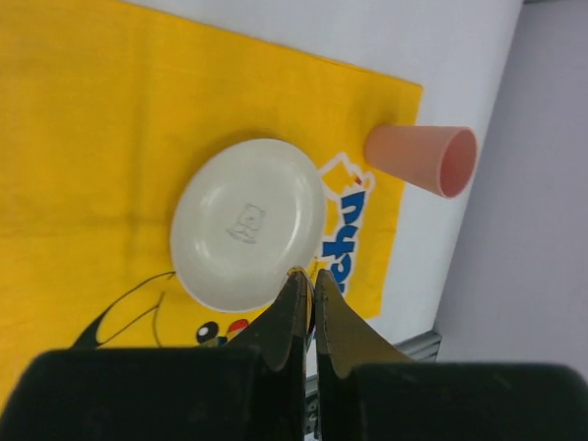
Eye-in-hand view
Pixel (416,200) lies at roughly 65 cm from the camera.
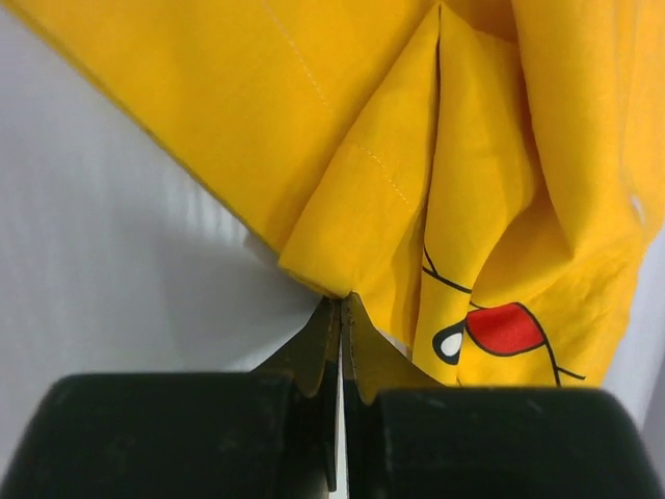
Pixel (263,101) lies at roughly 11 cm from the camera.
